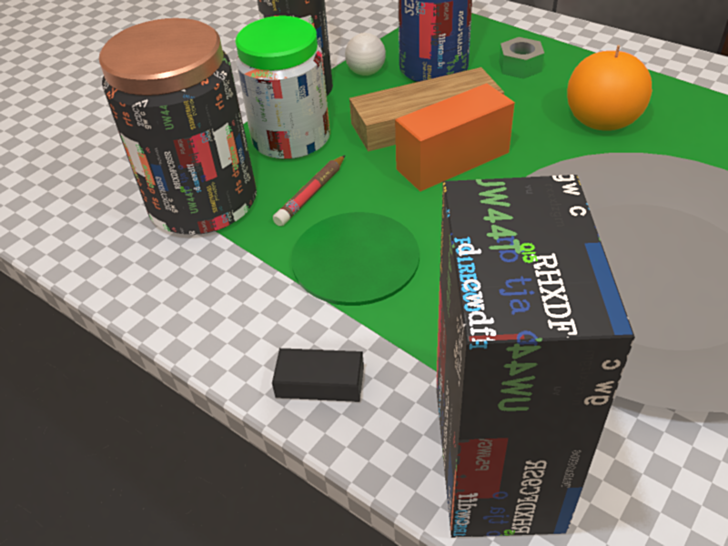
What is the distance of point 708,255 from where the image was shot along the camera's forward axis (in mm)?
508

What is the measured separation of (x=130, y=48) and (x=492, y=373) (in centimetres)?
35.1

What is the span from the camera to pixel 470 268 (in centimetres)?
28.7

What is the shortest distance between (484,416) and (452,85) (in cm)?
41.3

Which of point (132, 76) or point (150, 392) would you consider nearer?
point (132, 76)

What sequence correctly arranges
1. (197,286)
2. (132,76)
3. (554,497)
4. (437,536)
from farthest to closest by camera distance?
(197,286) → (132,76) → (437,536) → (554,497)

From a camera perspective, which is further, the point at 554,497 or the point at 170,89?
the point at 170,89

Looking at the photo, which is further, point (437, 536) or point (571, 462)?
point (437, 536)

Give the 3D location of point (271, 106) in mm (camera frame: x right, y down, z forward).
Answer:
(-74, -135, 575)

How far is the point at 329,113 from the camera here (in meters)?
0.667

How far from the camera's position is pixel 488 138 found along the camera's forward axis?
22.97 inches

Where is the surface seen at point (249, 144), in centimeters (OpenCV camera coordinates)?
(-10.2, -11.5, 64.0)

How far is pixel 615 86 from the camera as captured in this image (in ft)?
1.899

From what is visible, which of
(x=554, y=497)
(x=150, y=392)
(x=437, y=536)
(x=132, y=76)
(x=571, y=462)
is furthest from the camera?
(x=150, y=392)

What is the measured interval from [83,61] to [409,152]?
16.14 inches

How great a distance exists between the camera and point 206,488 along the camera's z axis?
1.168 metres

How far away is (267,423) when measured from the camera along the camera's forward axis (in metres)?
0.435

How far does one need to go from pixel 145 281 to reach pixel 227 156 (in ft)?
0.362

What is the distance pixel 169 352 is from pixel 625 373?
292 mm

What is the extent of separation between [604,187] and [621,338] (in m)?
0.325

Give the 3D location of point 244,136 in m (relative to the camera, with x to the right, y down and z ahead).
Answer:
(-0.091, -0.104, 0.540)

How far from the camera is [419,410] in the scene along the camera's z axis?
0.436 metres

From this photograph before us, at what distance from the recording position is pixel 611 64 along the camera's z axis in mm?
584
